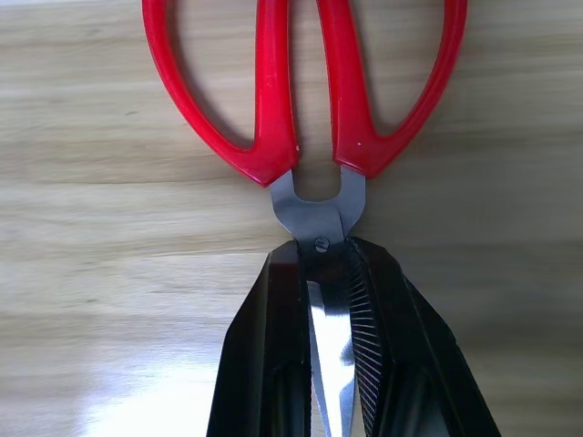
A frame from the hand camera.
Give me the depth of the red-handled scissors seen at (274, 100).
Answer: 0.103 m
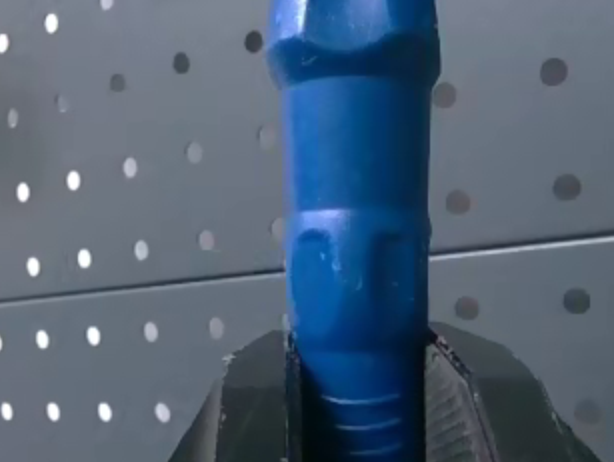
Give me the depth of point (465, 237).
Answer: 0.206 m
